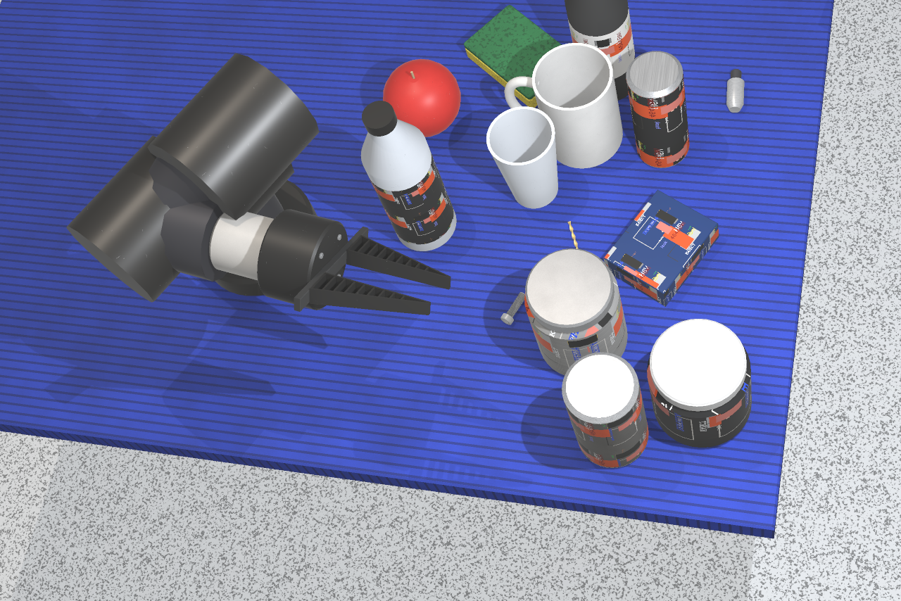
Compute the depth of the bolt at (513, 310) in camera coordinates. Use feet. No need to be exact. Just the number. 4
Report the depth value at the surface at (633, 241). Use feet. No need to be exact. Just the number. 4
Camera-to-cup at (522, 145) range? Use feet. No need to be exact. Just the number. 5
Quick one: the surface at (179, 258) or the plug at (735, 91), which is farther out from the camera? plug at (735, 91)
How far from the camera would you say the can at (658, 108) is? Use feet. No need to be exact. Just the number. 4
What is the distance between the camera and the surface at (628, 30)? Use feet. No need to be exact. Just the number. 5
